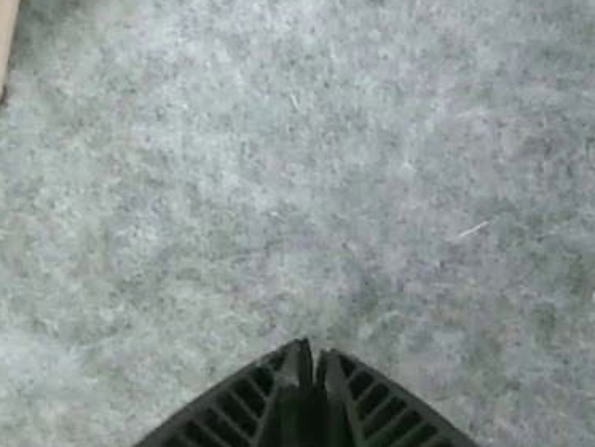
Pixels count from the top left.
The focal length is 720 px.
Point (264, 174) sits deeper in the scene than point (413, 407), by 4.6 centimeters.
Looking through the camera, point (50, 436) is about 14.6 centimeters away.
From the viewpoint of this photo, point (86, 315) is 15.0 centimeters away.
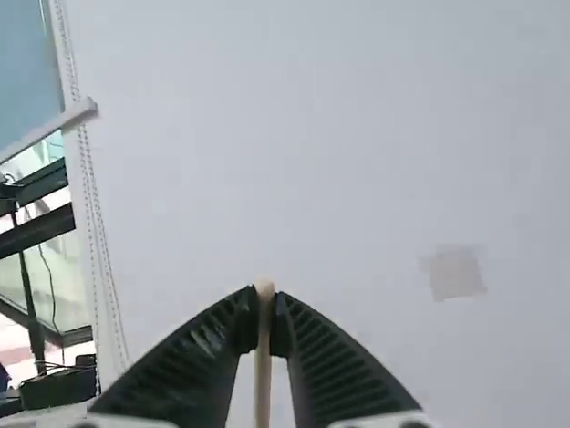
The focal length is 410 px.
Looking through the camera, point (53, 195) is about 117.3 centimeters away.
From the viewpoint of this photo, point (323, 15) is 56.5 centimeters away.
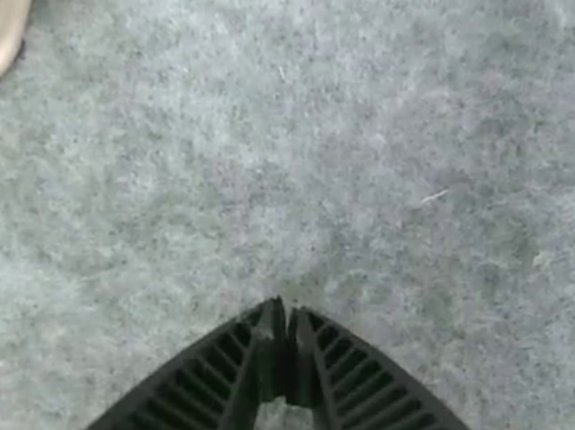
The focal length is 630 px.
Looking through the camera, point (347, 27) is about 16.1 centimeters away.
From the viewpoint of this photo, point (382, 251) is 15.3 centimeters away.
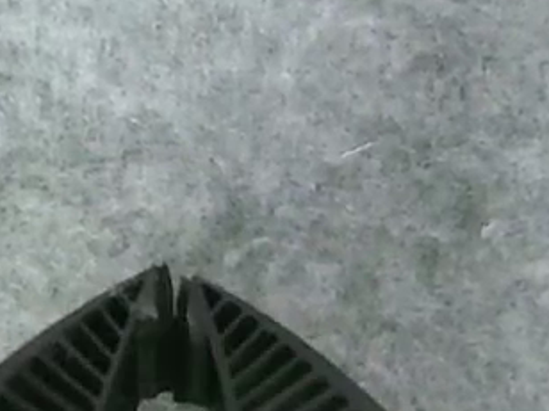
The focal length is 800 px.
Looking through the camera, point (360, 226) is about 16.0 centimeters away.
From the viewpoint of this photo, point (369, 312) is 15.8 centimeters away.
